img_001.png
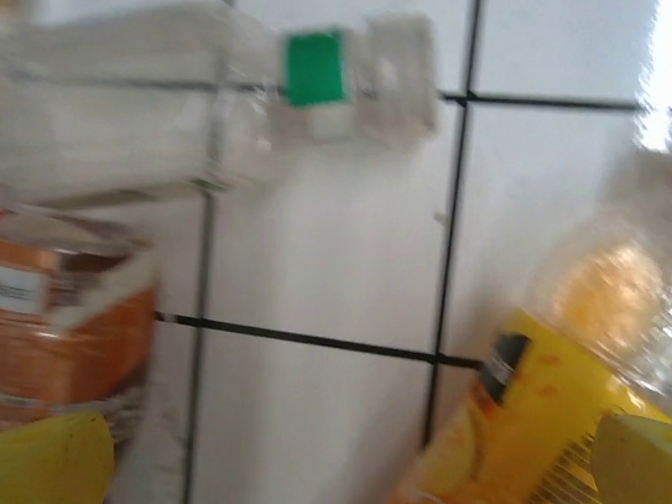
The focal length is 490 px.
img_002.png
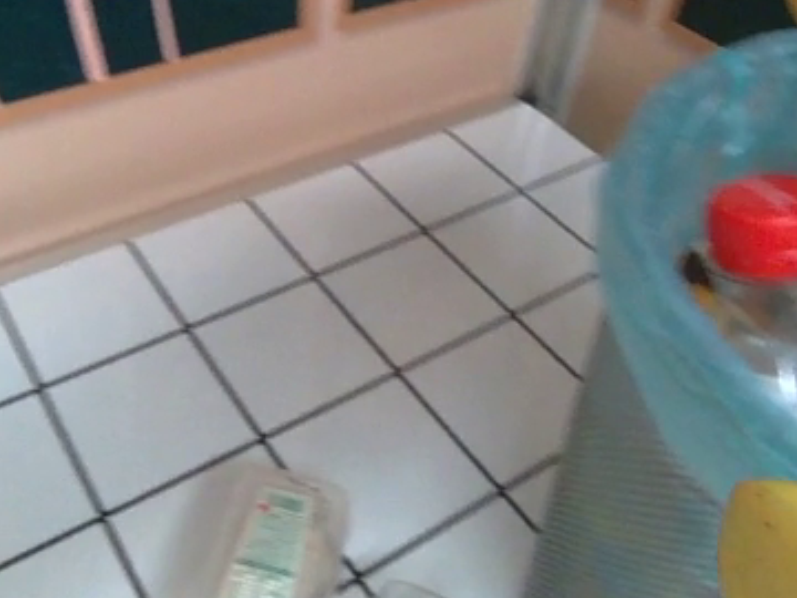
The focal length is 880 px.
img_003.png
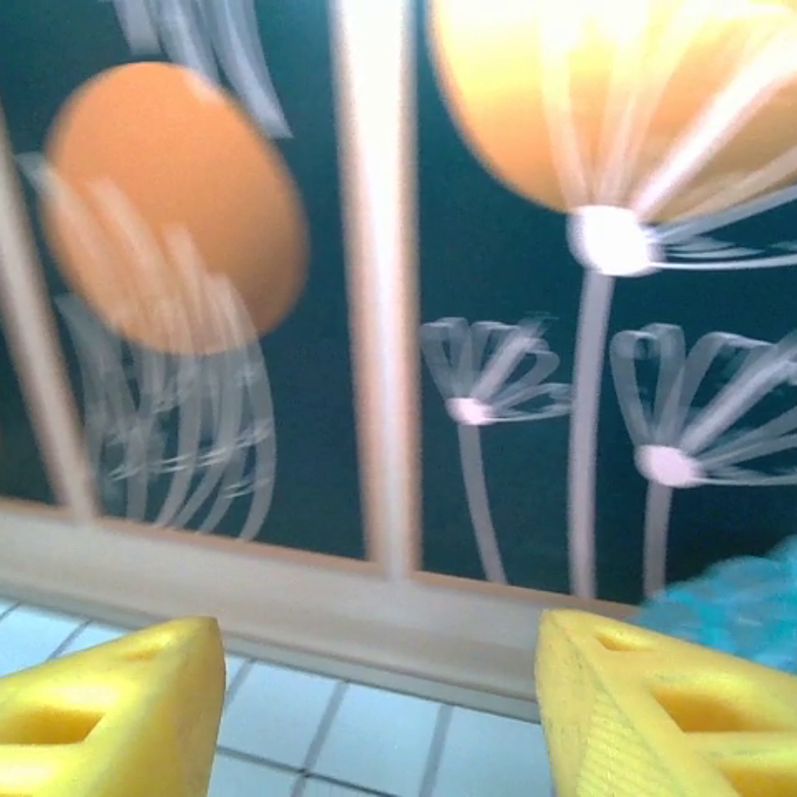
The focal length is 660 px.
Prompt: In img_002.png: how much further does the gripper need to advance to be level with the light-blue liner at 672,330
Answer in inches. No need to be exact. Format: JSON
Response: {"estimate_in": 5}

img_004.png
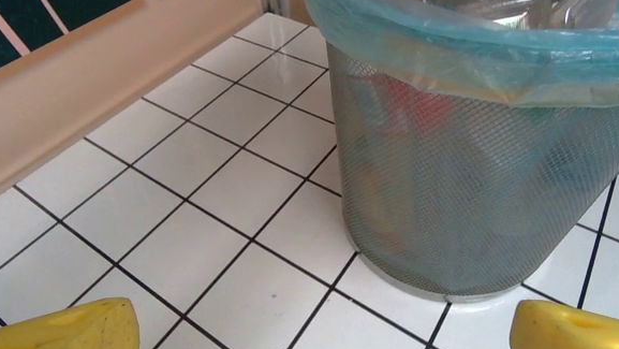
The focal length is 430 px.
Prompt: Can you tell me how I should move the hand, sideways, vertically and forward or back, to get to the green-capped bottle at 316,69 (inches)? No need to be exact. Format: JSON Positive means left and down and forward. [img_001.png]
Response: {"left_in": 0, "down_in": -2, "forward_in": 4}

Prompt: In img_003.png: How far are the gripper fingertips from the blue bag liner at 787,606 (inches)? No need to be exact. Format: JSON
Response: {"estimate_in": 12}

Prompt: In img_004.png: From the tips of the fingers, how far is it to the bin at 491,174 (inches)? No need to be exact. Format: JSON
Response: {"estimate_in": 7}

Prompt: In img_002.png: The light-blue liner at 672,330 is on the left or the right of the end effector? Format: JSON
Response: {"estimate": "right"}

